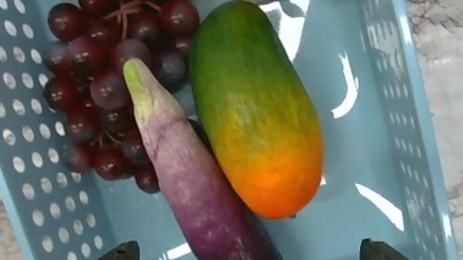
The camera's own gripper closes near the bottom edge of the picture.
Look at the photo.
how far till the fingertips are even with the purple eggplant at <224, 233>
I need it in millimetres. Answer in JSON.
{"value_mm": 74}
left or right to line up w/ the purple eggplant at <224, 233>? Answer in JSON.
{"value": "left"}
